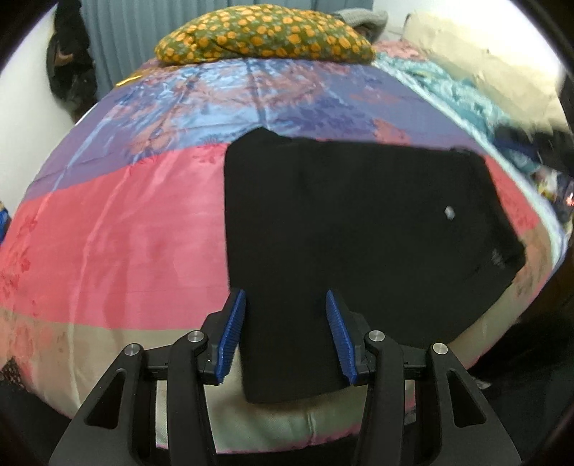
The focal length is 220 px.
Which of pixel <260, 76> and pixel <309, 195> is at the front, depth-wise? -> pixel <309, 195>
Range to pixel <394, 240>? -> ~152 millimetres
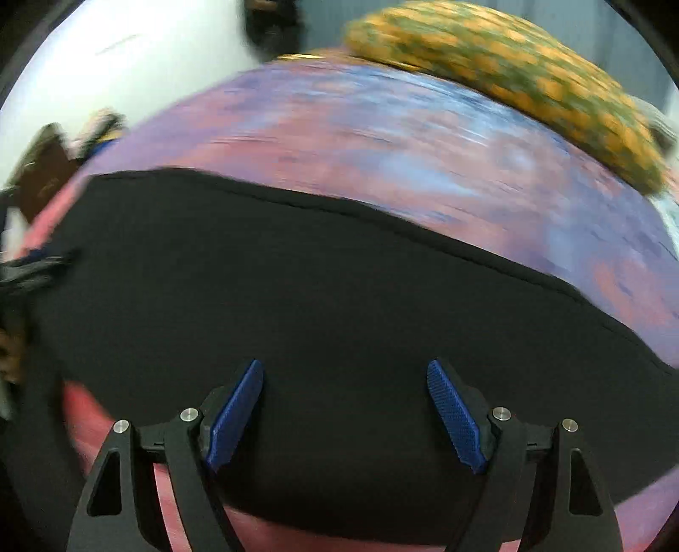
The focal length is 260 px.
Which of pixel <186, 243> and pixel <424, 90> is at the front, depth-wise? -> pixel <186, 243>
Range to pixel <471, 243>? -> ~191 millimetres
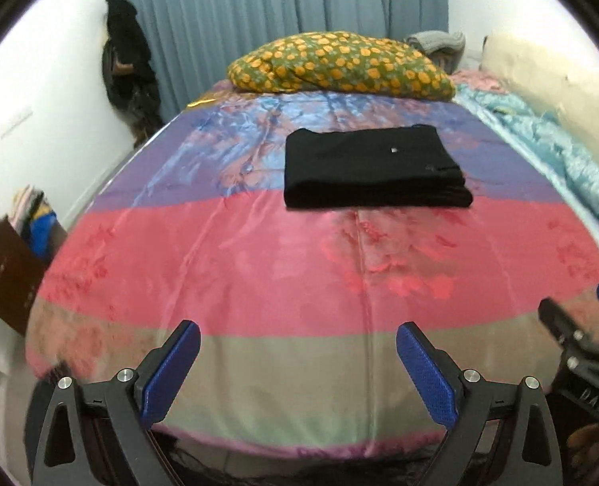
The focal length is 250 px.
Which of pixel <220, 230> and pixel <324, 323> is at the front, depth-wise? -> pixel <324, 323>
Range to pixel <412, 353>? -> ~95 millimetres
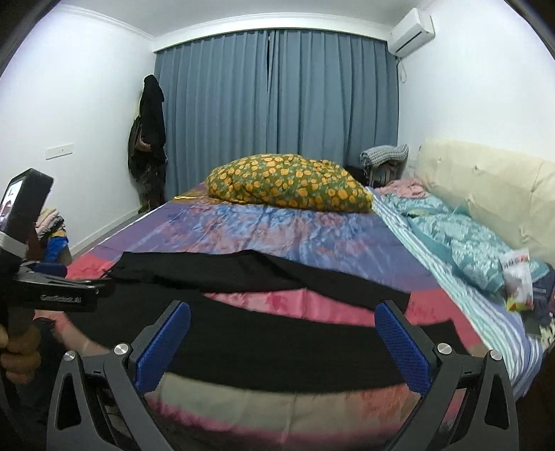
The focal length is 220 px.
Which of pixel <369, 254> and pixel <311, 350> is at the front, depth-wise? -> pixel <311, 350>
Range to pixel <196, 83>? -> ~2209 millimetres
